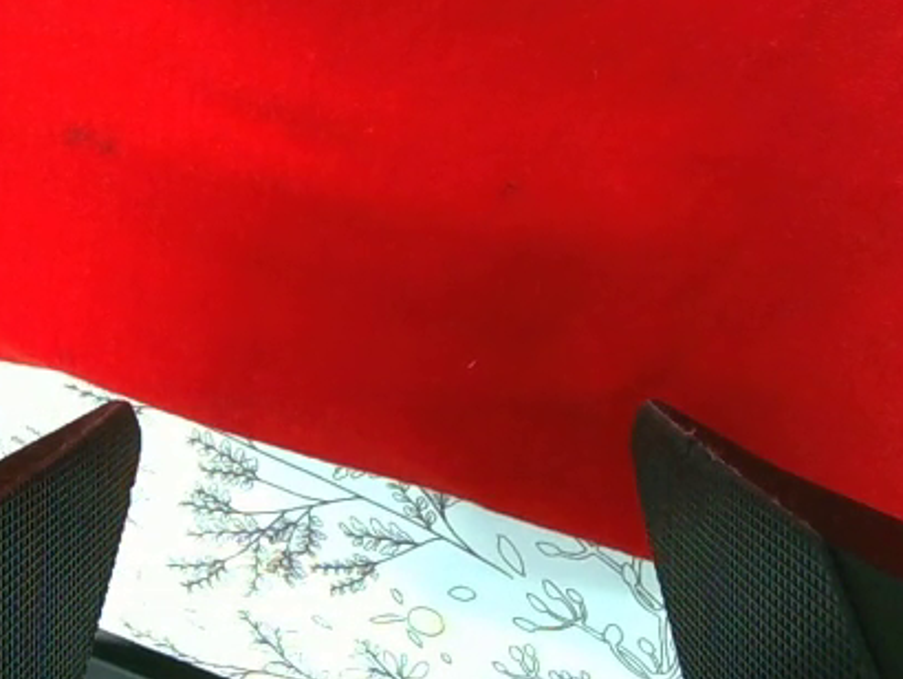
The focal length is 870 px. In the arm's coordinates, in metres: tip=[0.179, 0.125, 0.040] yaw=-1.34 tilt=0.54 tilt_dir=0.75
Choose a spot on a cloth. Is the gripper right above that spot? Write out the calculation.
Cloth: pixel (401, 122)
Where the gripper would land: (421, 356)
Error right in the picture ≈ -0.004 m
Error up in the picture ≈ 0.046 m
Picture right, in the arm's axes = (cos(yaw), sin(yaw)) = (cos(-1.34), sin(-1.34)) = (0.229, -0.973)
Picture up, in the arm's axes = (-sin(yaw), cos(yaw)) = (0.973, 0.229)
Move = error right · picture right + error up · picture up = -0.004 · (0.229, -0.973) + 0.046 · (0.973, 0.229) = (0.044, 0.014) m
Goal = tip + move = (0.179, 0.125) + (0.044, 0.014) = (0.223, 0.139) m
Distance to move = √(0.044² + 0.014²) = 0.046 m
Lined up (within 0.02 m)? 0.046 ≥ 0.02, so no
